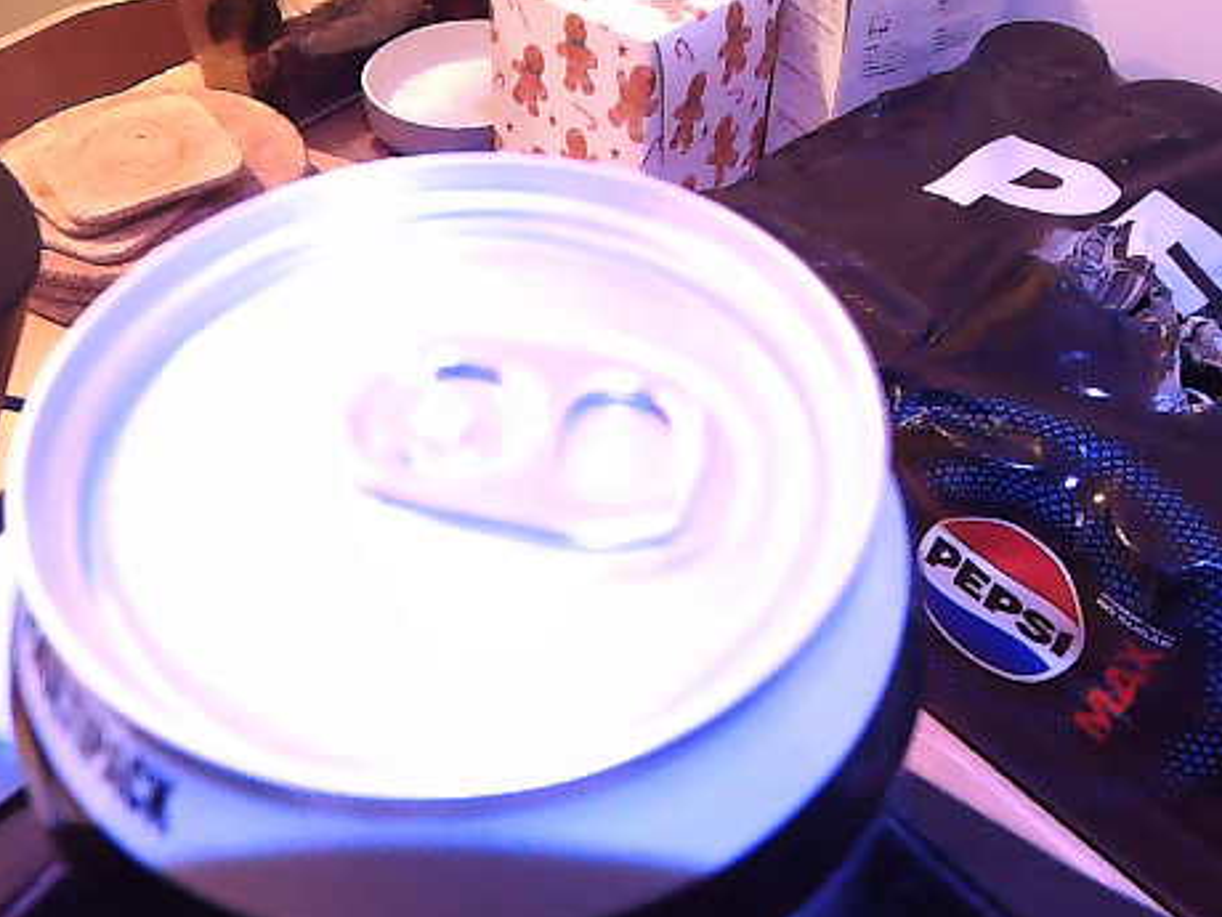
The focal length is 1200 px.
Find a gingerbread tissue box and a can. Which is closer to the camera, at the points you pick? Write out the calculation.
Gingerbread tissue box: at (609, 75), depth ≈ 58.1 cm
Can: at (463, 679), depth ≈ 7.6 cm
Depths: 7.6 < 58.1
Closer: can
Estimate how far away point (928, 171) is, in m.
0.47
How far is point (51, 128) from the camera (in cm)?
67.9
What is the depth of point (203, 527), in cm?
8.5
